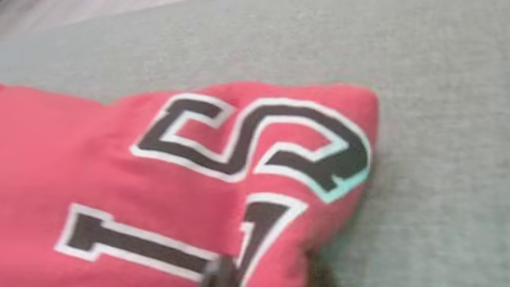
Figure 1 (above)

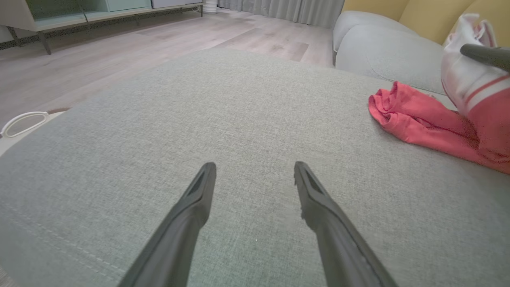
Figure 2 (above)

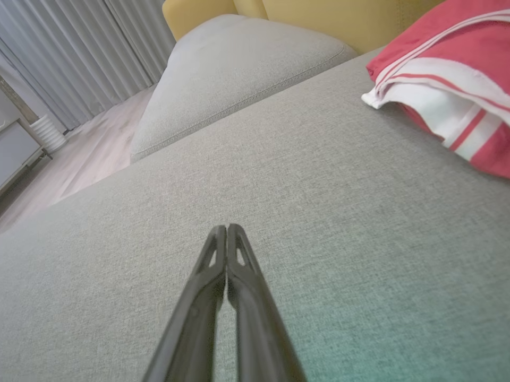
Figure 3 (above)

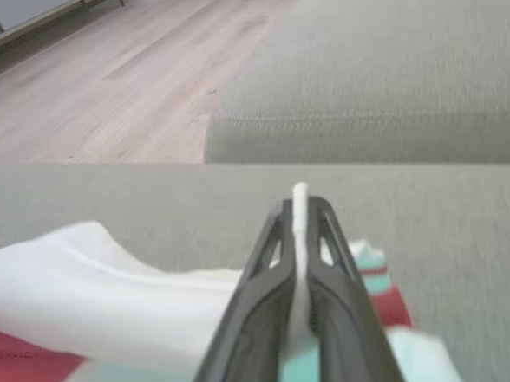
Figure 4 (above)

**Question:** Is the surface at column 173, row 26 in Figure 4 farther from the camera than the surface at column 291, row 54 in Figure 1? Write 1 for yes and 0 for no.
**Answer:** 1

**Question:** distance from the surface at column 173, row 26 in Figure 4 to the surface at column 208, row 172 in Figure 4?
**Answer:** 2011 mm

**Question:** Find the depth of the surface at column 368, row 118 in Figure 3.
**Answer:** 239 mm

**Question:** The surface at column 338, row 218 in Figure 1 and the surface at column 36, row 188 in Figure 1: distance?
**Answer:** 83 mm

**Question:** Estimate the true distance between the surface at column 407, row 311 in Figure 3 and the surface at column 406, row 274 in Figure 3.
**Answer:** 19 mm

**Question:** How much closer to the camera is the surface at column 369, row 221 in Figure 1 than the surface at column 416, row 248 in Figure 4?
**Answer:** 85 mm

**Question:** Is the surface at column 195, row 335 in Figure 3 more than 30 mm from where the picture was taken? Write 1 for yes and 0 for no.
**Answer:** 1

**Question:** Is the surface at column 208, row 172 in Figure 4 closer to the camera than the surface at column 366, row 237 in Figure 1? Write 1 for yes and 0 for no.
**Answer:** 0

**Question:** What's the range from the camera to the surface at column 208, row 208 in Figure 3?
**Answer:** 219 mm

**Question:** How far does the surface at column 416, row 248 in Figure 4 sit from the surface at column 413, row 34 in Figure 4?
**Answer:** 321 mm

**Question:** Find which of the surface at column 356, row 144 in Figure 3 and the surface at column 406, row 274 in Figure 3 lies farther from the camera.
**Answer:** the surface at column 356, row 144 in Figure 3

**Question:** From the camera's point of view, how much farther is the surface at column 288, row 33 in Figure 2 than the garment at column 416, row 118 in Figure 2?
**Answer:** 2277 mm

